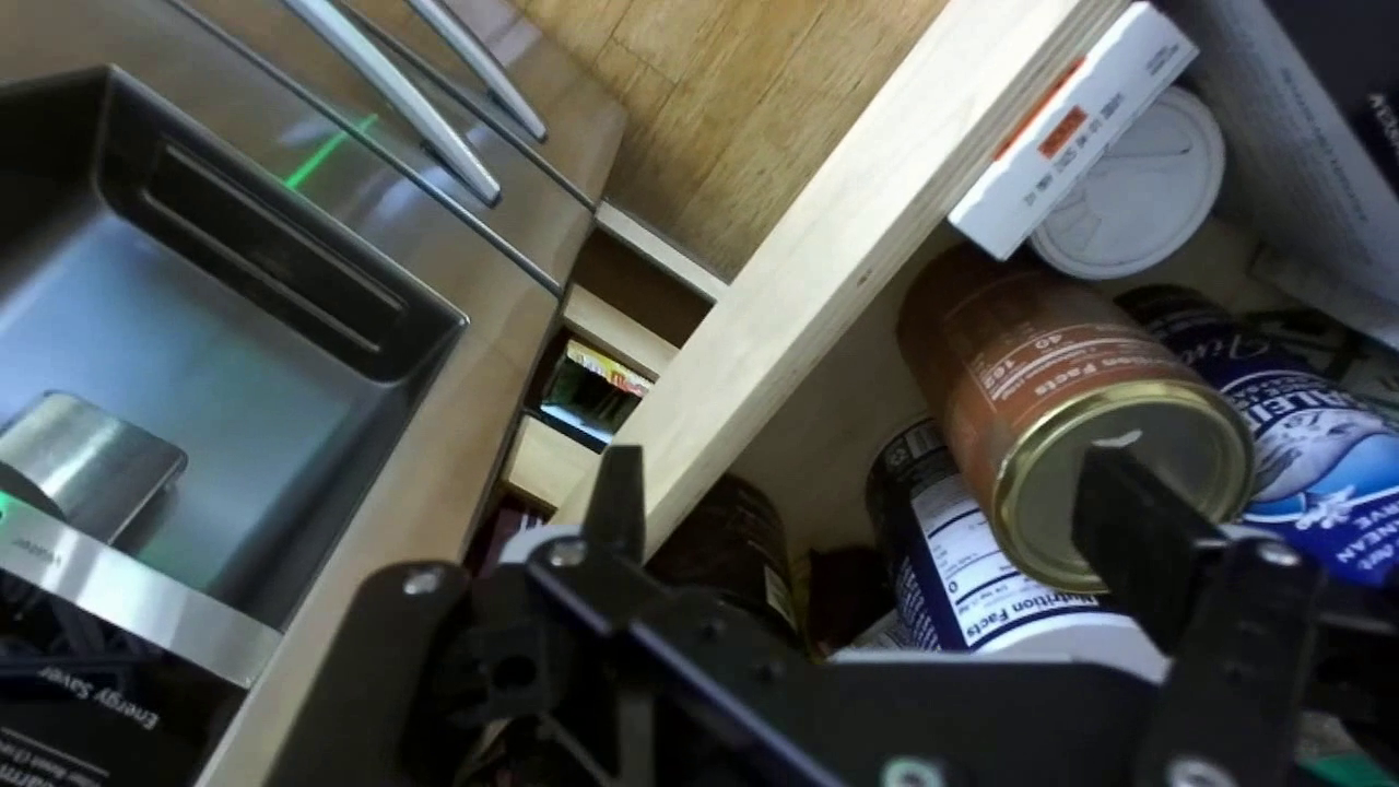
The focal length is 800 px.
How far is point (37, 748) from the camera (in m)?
0.227
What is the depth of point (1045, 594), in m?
0.258
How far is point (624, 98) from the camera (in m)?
1.432
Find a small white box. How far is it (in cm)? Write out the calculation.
Location: (1143, 50)
Endpoints: (1043, 105), (1100, 158)
Size in pixels = sqrt((1100 - 1043)**2 + (158 - 105)**2) = 78 px
Real size ~ 2.2 cm
Distance = focal length * real size / size in pixels = 800 * 2.2 / 78 = 22.6 cm
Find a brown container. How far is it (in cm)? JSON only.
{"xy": [1046, 375], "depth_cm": 23.9}
